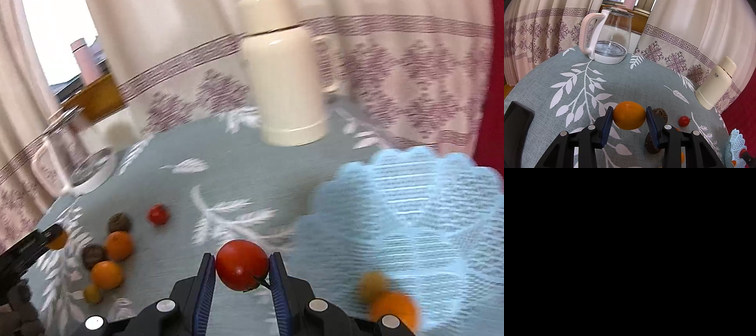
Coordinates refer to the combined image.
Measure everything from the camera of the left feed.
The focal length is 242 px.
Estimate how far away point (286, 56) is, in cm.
29.1
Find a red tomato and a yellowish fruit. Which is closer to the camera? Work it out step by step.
Red tomato: at (241, 264), depth ≈ 11.6 cm
Yellowish fruit: at (372, 283), depth ≈ 15.2 cm
Depths: 11.6 < 15.2
Answer: red tomato
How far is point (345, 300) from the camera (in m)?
0.170
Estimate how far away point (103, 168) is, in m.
0.500
